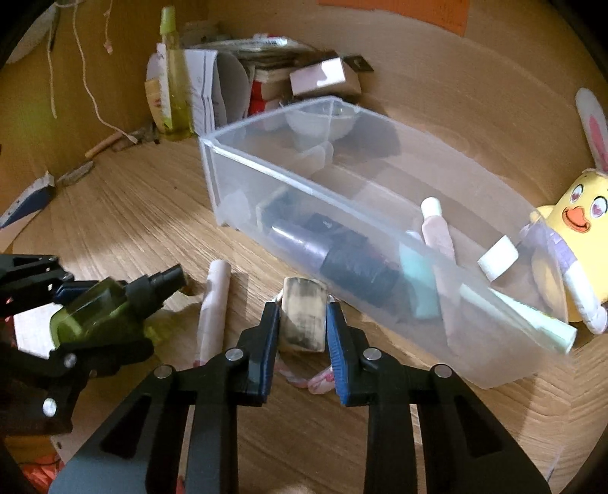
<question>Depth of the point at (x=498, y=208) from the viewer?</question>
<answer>6.5 in or so.</answer>
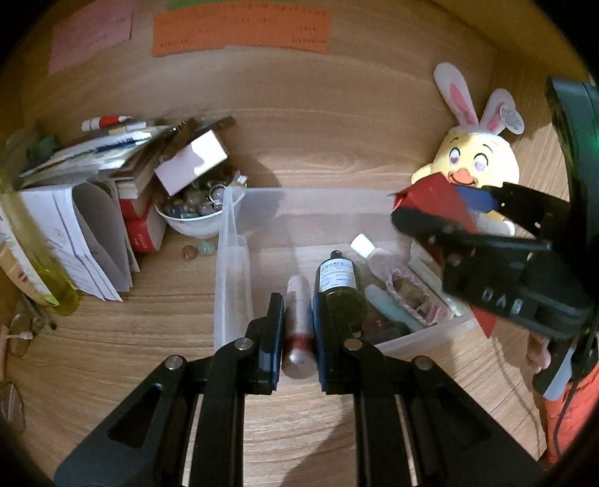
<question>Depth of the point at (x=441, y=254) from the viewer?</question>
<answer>4.7 in or so.</answer>
